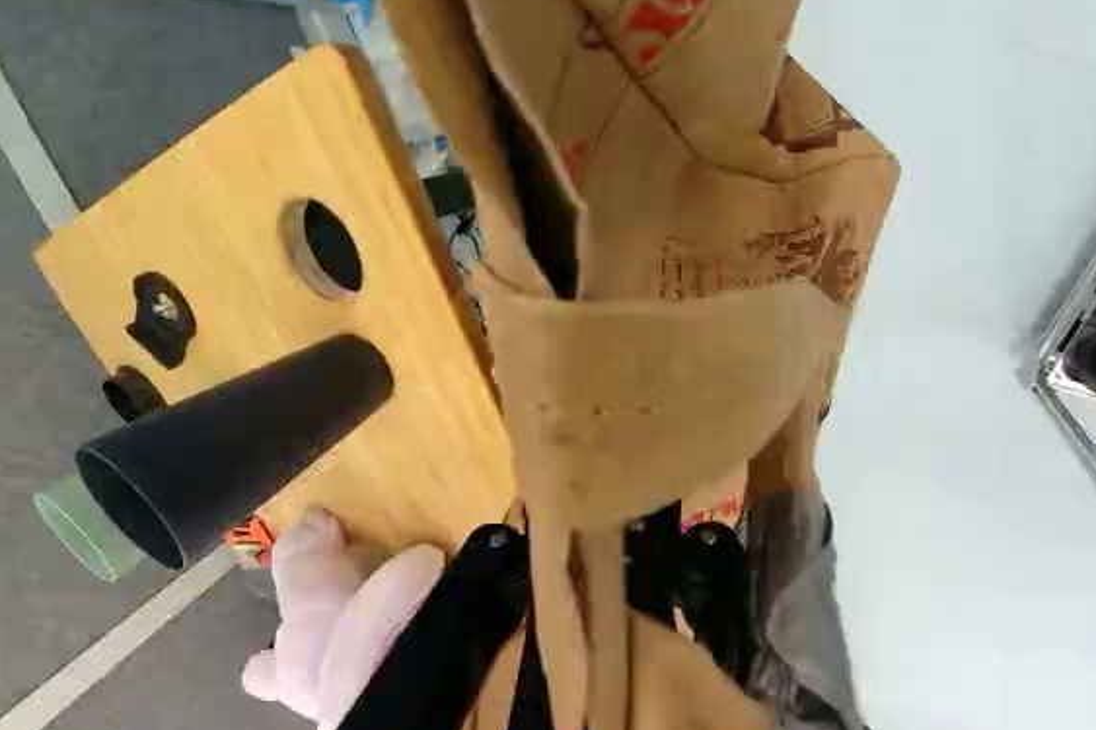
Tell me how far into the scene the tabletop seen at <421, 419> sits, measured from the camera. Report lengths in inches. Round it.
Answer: approximately 15 inches
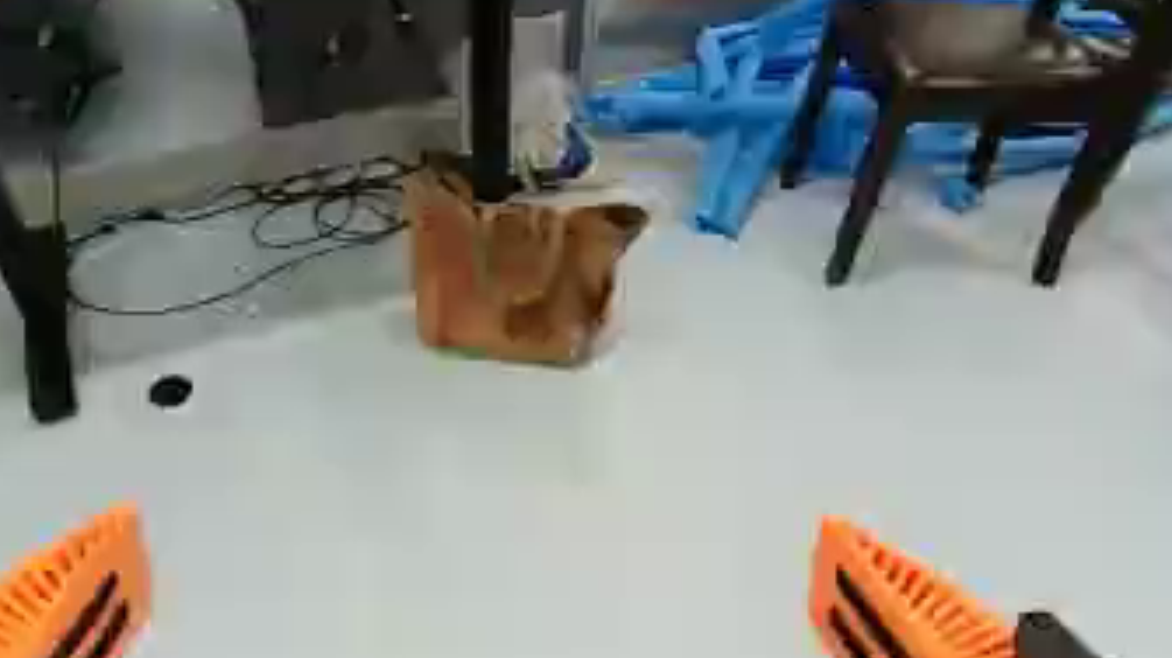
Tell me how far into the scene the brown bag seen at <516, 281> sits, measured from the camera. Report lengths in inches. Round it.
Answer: approximately 55 inches
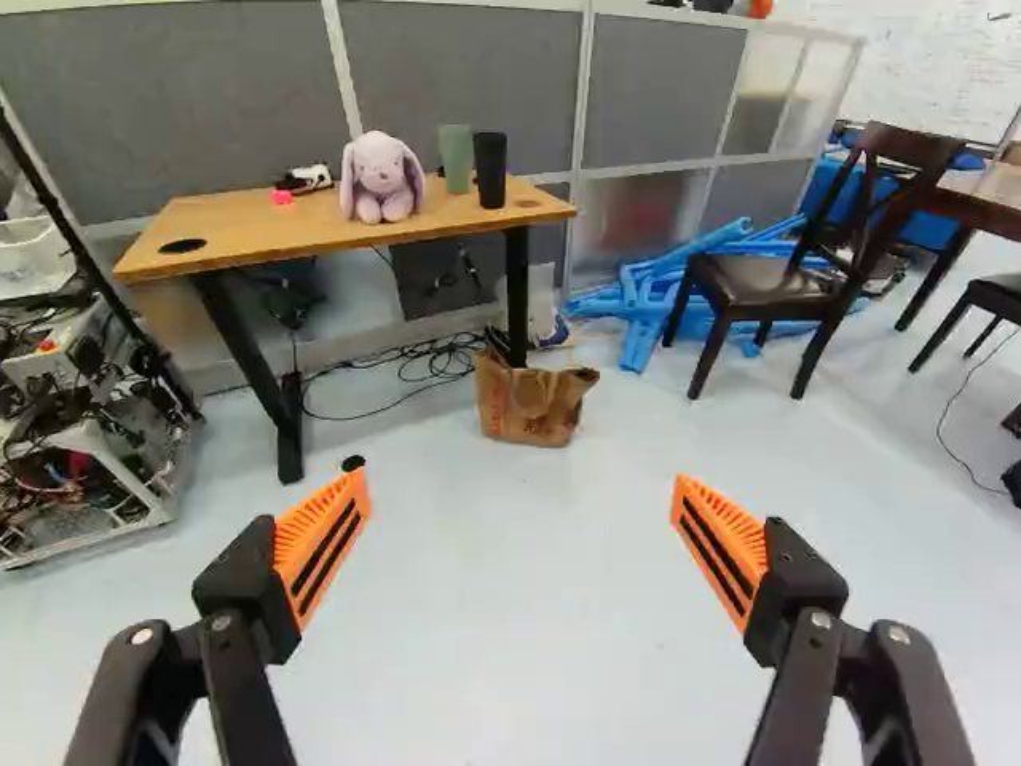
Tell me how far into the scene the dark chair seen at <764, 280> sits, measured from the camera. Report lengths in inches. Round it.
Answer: approximately 54 inches
